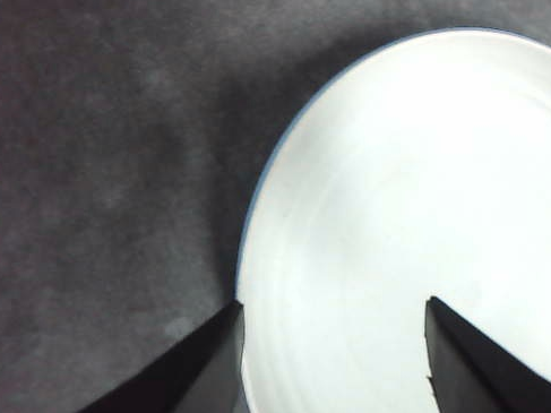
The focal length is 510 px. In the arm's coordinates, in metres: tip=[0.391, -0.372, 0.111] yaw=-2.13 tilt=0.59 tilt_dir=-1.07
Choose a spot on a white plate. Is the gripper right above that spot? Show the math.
White plate: pixel (467, 170)
Where the gripper would land: (282, 298)
Gap right in the picture ≈ 0.084 m
Gap up in the picture ≈ 0.054 m
Picture right, in the arm's axes = (cos(yaw), sin(yaw)) = (cos(-2.13), sin(-2.13)) = (-0.531, -0.848)
Picture up, in the arm's axes = (-sin(yaw), cos(yaw)) = (0.848, -0.531)
Move = gap right * picture right + gap up * picture up = 0.084 * (-0.531, -0.848) + 0.054 * (0.848, -0.531) = (0.001, -0.100) m
New position = tip + move = (0.391, -0.372) + (0.001, -0.100) = (0.392, -0.472) m
Distance to move = sqrt(0.001^2 + (-0.100)^2) = 0.100 m
Lined up (within 0.02 m)? 0.100 >= 0.02, so no
